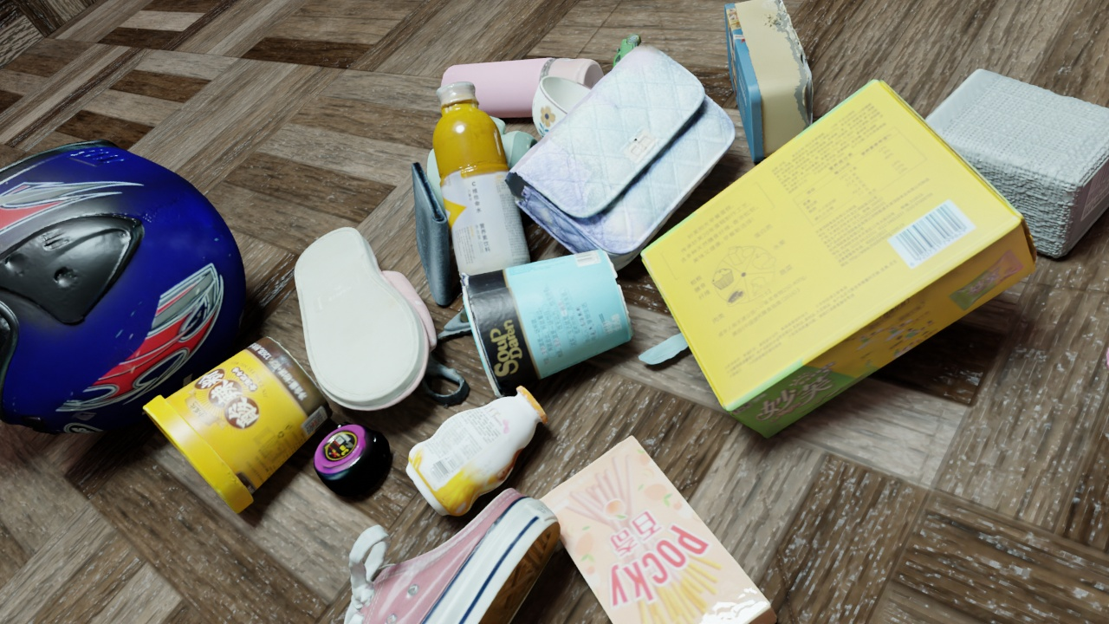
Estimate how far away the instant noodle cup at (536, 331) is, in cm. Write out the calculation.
Edge pixels: (474, 339), (622, 292)
Actual span parallel to the image plane ≈ 12.6 cm
Span in pixels = √((622 − 474)² + (339 − 292)²) = 155 px
Focal length ≈ 800 px
Distance = focal length × actual span ÷ span in pixels = 800 × 12.6 ÷ 155 = 65.0 cm
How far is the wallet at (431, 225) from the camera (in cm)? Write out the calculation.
Edge pixels: (420, 164), (441, 306)
Actual span parallel to the image plane ≈ 14.2 cm
Span in pixels = √((441 − 420)² + (306 − 164)²) = 144 px
Distance = focal length × actual span ÷ span in pixels = 800 × 14.2 ÷ 144 = 78.9 cm
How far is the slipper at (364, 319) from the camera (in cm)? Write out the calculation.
Edge pixels: (353, 228), (353, 410)
Actual span parallel to the image plane ≈ 17.3 cm
Span in pixels = 410 − 228 = 182 px
Distance = focal length × actual span ÷ span in pixels = 800 × 17.3 ÷ 182 = 76.0 cm
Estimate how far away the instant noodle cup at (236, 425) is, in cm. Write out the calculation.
Edge pixels: (188, 462), (298, 362)
Actual span parallel to the image plane ≈ 12.8 cm
Span in pixels = √((298 − 188)² + (462 − 362)²) = 149 px
Distance = focal length × actual span ÷ span in pixels = 800 × 12.8 ÷ 149 = 68.7 cm
